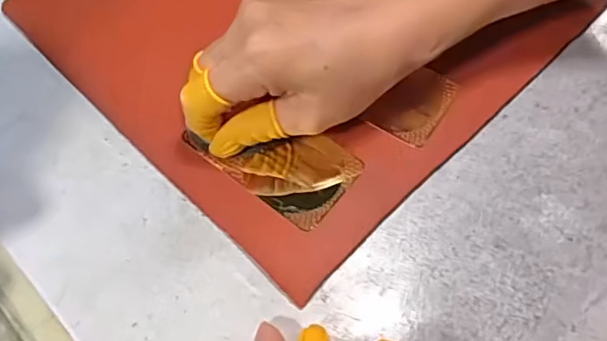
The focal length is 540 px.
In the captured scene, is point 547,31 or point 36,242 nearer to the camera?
point 36,242

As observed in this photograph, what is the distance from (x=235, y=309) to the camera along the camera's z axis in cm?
24.7

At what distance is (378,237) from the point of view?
265 millimetres

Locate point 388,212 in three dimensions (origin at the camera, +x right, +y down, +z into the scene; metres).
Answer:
(0.042, 0.021, 0.271)

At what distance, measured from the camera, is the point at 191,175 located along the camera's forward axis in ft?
0.896

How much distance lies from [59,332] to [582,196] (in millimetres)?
260

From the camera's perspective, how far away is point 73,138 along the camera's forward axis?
0.954 ft

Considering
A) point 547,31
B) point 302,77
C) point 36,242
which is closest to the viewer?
point 302,77

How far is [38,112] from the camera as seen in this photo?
29.6cm

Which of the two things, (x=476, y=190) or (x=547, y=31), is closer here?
(x=476, y=190)

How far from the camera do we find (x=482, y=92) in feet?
0.999

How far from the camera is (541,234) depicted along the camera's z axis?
0.270 meters

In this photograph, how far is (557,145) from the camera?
0.967 ft

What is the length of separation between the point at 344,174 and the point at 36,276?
0.156 m

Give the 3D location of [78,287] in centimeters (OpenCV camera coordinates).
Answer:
(-10.5, 5.5, 24.9)

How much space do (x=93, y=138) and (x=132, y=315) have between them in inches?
4.02

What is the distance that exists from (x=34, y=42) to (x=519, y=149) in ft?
0.928

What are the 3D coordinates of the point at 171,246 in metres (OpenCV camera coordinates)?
(-0.064, 0.037, 0.261)

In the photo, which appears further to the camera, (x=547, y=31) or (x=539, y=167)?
(x=547, y=31)

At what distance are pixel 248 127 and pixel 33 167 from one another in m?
0.120

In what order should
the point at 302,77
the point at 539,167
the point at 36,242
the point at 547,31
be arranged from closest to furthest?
the point at 302,77 → the point at 36,242 → the point at 539,167 → the point at 547,31

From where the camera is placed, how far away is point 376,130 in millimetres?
287
